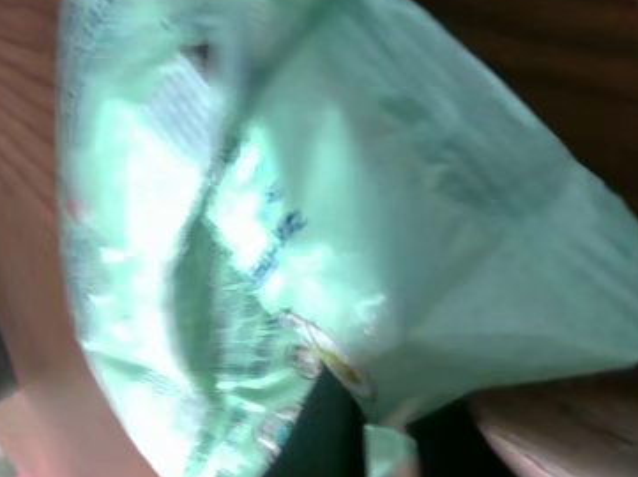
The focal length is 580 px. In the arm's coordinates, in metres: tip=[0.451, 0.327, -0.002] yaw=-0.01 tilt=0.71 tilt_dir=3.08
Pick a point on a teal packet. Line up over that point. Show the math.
Teal packet: pixel (333, 212)
Going straight down, the gripper lands at: (401, 362)
Error right in the picture ≈ 0.003 m
Error up in the picture ≈ 0.037 m
Picture right, in the arm's axes = (cos(yaw), sin(yaw)) = (cos(-0.01), sin(-0.01)) = (1.000, -0.010)
Picture up, in the arm's axes = (-sin(yaw), cos(yaw)) = (0.010, 1.000)
Move = error right · picture right + error up · picture up = 0.003 · (1.000, -0.010) + 0.037 · (0.010, 1.000) = (0.003, 0.037) m
New position = tip + move = (0.451, 0.327) + (0.003, 0.037) = (0.454, 0.364) m
Length of the move = √(0.003² + 0.037²) = 0.037 m
Lined up before the move (within 0.02 m)? 0.037 ≥ 0.02, so no
